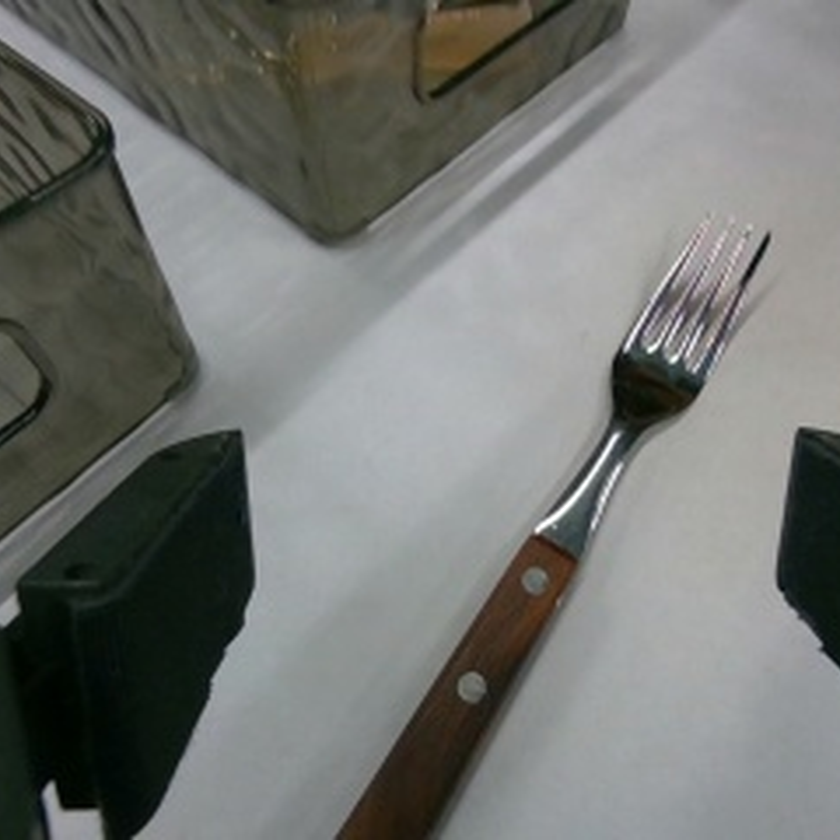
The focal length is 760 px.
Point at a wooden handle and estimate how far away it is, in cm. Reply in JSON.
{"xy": [425, 789], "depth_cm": 14.8}
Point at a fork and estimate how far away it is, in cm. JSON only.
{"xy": [673, 348], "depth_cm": 20.8}
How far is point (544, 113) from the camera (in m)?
0.251
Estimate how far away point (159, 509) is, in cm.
7.9
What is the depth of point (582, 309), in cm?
21.5
